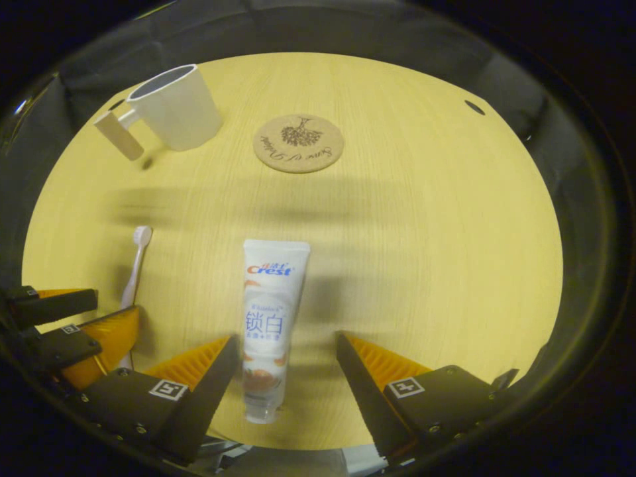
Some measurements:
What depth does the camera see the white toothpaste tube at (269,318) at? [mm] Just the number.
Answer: 138
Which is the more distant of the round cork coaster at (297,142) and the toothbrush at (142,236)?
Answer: round cork coaster
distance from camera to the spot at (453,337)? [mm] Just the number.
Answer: 163
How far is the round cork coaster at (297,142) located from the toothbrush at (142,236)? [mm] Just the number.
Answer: 199
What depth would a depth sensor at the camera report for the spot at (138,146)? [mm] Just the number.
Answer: 171
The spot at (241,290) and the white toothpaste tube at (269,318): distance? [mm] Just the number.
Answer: 46
